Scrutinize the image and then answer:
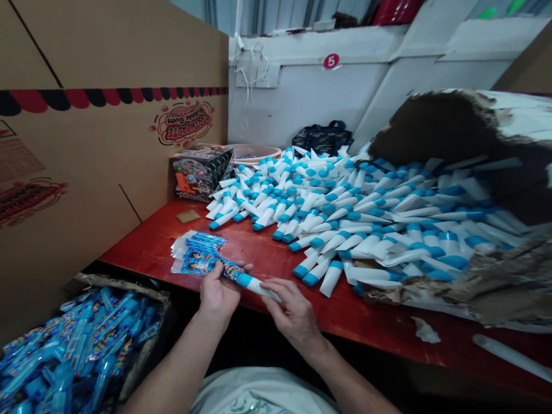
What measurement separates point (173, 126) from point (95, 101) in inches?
9.67

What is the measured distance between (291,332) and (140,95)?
2.189 feet

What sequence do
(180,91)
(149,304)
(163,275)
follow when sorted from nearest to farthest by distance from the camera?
(163,275) → (149,304) → (180,91)

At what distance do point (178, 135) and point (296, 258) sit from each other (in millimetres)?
610

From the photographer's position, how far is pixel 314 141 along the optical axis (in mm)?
803

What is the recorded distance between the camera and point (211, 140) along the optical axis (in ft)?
2.504

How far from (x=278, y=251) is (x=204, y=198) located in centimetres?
35.3

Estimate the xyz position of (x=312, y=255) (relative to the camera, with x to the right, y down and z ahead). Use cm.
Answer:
(8.6, 16.3, 48.8)

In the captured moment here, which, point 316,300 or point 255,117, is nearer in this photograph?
point 316,300

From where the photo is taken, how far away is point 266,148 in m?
0.908

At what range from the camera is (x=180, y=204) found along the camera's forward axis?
598 millimetres

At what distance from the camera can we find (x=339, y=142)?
83.1 centimetres

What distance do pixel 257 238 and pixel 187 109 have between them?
592 millimetres

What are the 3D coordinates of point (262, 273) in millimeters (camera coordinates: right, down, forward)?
(-34, 212, 433)

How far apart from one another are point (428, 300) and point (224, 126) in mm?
1026

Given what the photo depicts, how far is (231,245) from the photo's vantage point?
0.490 m

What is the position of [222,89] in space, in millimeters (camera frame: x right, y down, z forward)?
(-228, -656, 742)

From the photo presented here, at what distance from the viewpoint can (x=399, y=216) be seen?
0.573m

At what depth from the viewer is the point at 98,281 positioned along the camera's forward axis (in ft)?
1.269

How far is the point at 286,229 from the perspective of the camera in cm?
54.0

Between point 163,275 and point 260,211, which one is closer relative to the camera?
point 163,275

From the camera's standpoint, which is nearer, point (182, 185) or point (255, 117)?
point (182, 185)

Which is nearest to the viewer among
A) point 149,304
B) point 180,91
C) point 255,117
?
point 149,304
